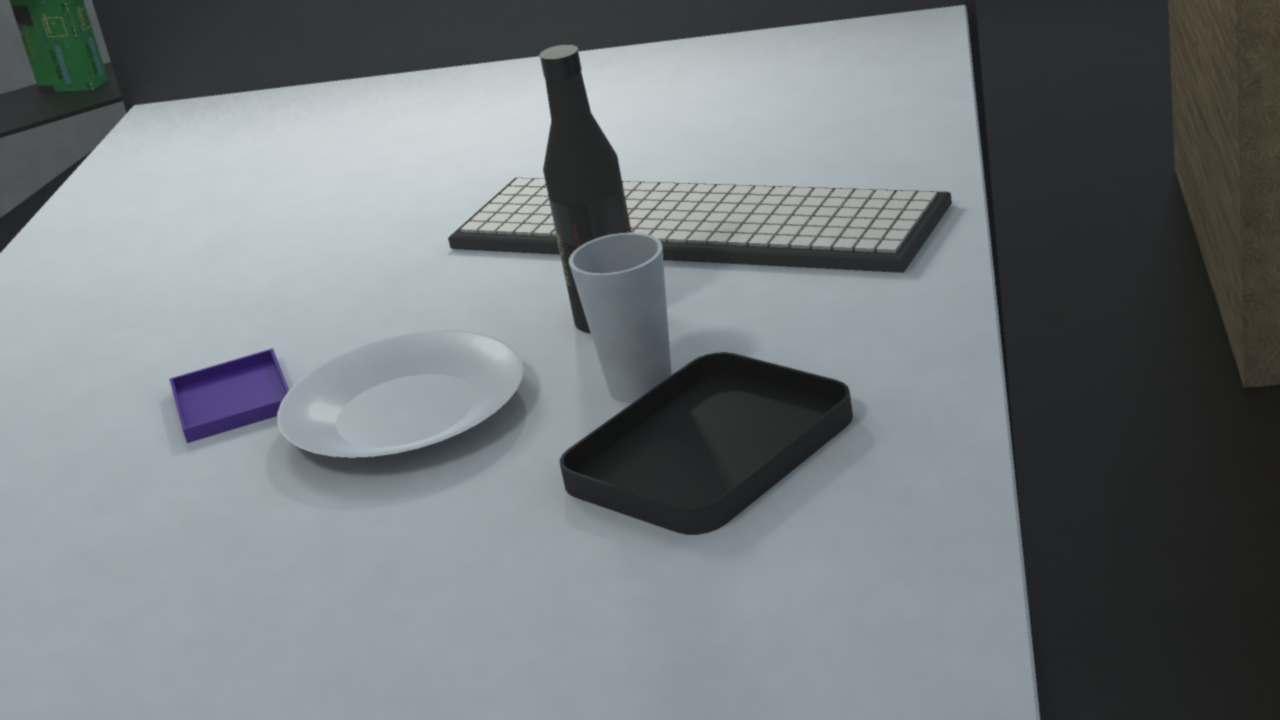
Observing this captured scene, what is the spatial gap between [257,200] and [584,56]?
0.431 meters

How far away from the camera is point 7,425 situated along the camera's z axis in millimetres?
1610

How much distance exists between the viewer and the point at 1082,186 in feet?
11.836

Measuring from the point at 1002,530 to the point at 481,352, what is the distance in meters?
0.485

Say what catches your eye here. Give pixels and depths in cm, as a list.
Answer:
- tray (229, 395): 158.5 cm
- keyboard (732, 223): 168.3 cm

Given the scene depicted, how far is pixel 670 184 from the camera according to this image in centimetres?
178.1

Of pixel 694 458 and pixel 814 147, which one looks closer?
pixel 694 458

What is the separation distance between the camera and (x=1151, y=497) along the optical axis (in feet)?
8.836

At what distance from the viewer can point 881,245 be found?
5.239ft

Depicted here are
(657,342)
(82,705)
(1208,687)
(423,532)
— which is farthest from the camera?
(1208,687)

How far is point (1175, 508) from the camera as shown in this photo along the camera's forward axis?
266.1 centimetres

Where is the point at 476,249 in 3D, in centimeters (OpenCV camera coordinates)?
(-14.8, -10.0, 176.2)

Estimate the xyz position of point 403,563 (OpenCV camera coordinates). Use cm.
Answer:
(-16.1, 13.8, 132.6)

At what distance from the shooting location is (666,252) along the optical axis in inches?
65.88

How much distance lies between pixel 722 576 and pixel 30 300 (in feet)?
2.881

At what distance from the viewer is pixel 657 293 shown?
4.696ft

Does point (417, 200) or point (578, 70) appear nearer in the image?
point (578, 70)

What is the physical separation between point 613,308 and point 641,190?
0.378m
